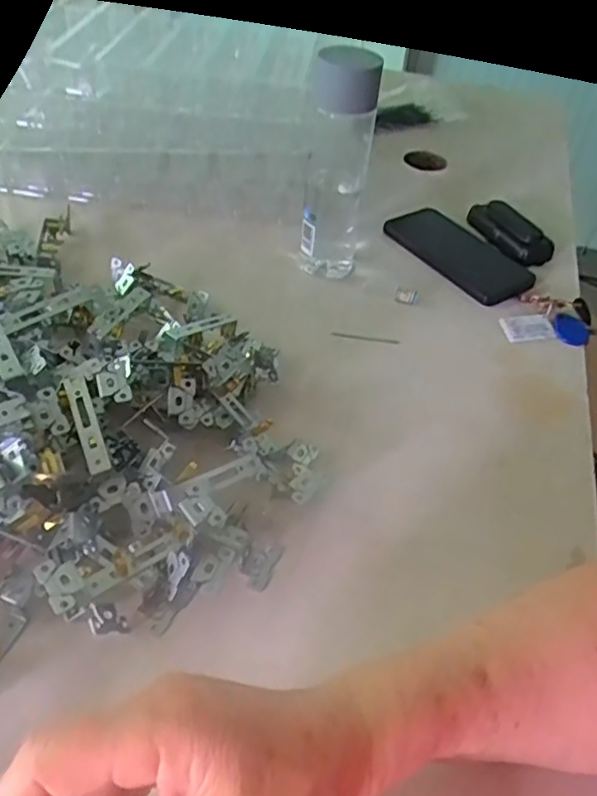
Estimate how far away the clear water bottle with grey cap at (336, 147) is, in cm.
57.5
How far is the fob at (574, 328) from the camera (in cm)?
59.9
